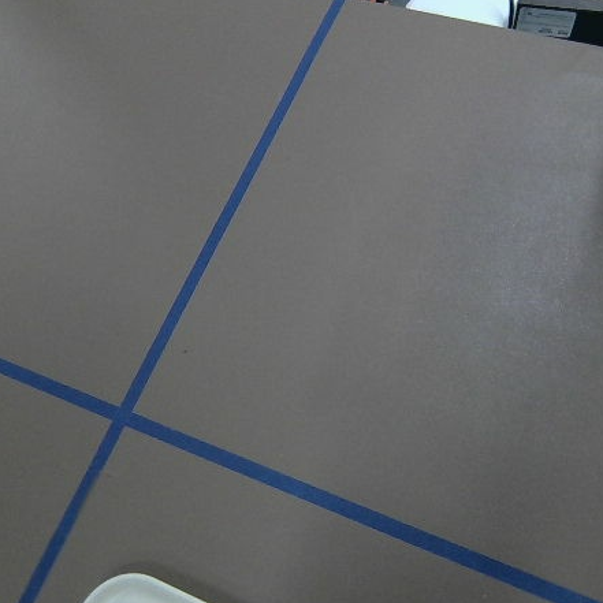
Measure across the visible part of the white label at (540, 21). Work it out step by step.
Physical size ≈ 4.9 cm
Edges: (519, 20), (573, 25)
Apparent size = √((573 - 519)² + (25 - 20)²) = 54 px
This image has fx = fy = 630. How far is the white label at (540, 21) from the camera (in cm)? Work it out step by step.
Distance from the camera = focal length × physical size / apparent size = 630 × 4.9 / 54 = 57.2 cm
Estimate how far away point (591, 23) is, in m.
0.574
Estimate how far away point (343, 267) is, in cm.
45.5
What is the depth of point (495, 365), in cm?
41.5
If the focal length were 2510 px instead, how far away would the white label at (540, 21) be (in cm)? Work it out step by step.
Distance from the camera = focal length × physical size / apparent size = 2510 × 4.9 / 54 = 227.8 cm
